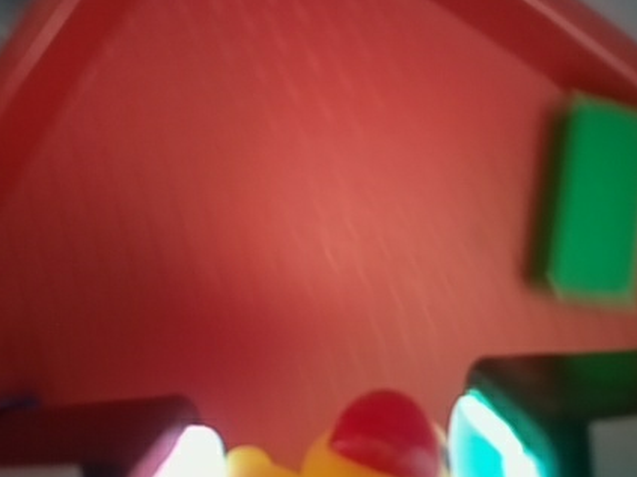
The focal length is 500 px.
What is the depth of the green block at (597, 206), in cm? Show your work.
Actual size: about 6.0 cm
Opposite edges: (584, 300), (612, 103)
Apparent size = sqrt((612 - 584)^2 + (300 - 103)^2) = 199 px
Depth = focal length * actual size / apparent size = 500 * 6.0 / 199 = 15.1 cm
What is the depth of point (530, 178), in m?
0.155
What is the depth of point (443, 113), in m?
0.151
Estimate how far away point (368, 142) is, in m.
0.149
